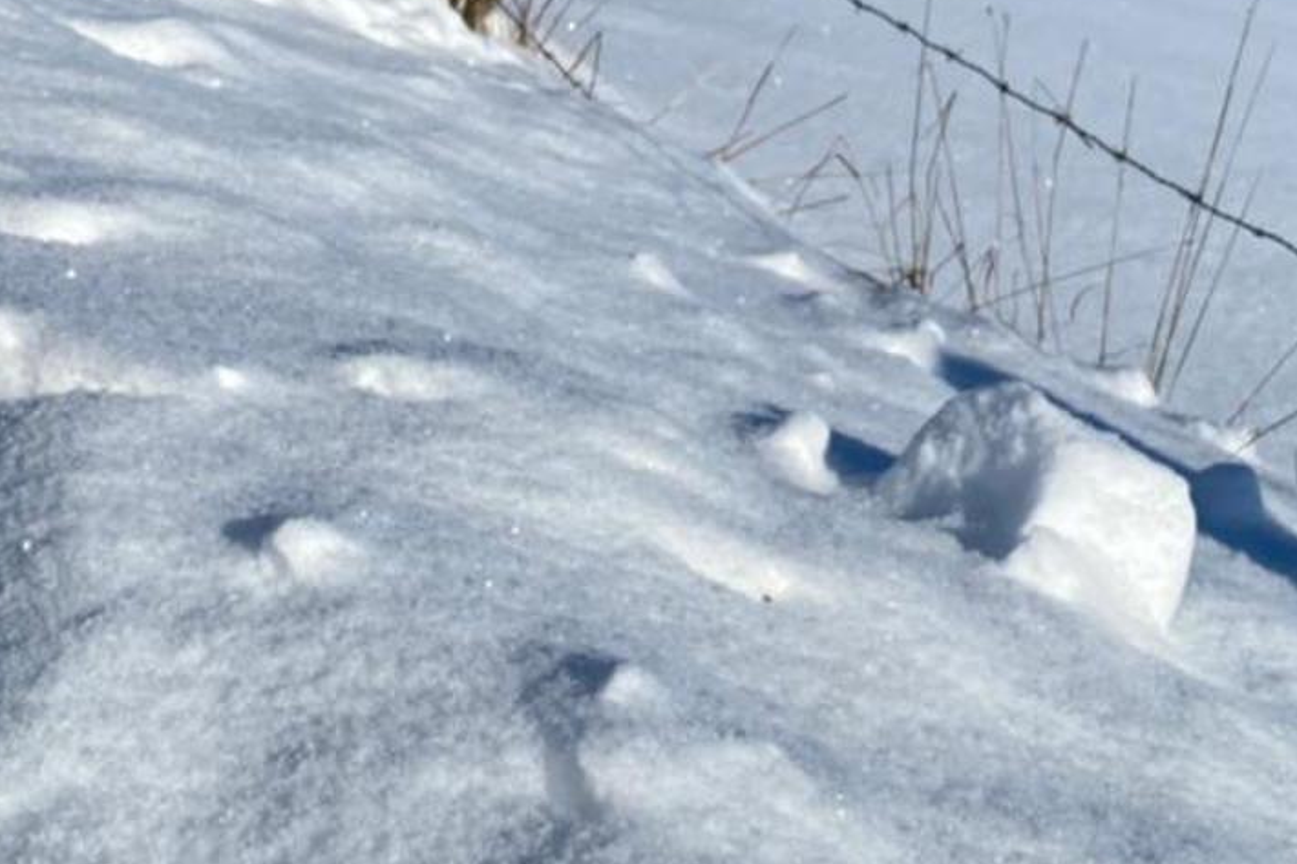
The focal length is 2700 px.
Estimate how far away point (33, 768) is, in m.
1.534
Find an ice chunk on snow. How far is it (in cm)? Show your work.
Pixel: (1053, 503)
Edge pixels: (917, 433), (1184, 576)
Size in the image = sqrt((1184 - 917)^2 + (576 - 433)^2) = 303 px
Actual size: about 23.3 cm
Distance = focal length * actual size / size in the image = 2700 * 23.3 / 303 = 207.6 cm
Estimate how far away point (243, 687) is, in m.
1.609
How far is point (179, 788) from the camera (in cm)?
153.9
